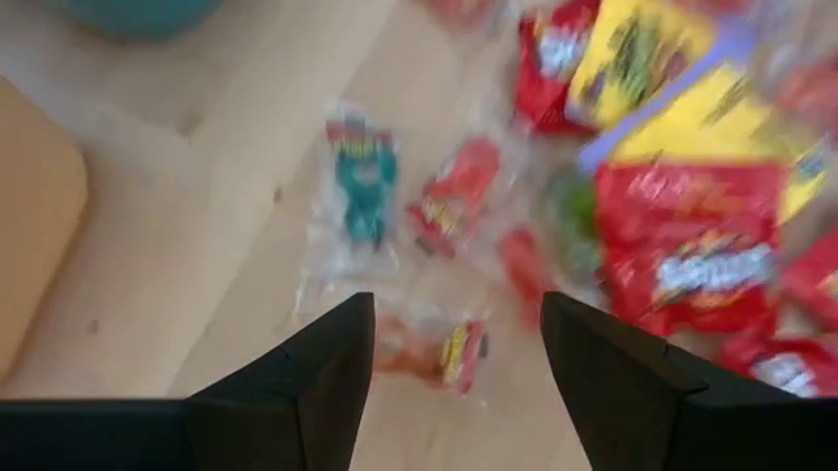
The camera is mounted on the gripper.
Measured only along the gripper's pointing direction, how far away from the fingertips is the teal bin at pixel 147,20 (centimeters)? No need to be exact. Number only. 9
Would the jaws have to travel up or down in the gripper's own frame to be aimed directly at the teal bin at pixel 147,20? up
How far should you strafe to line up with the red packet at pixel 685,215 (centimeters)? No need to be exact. right by 9
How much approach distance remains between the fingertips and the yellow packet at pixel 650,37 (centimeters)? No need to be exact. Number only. 11
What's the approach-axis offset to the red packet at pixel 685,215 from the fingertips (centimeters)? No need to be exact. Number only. 6
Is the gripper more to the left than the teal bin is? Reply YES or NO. NO
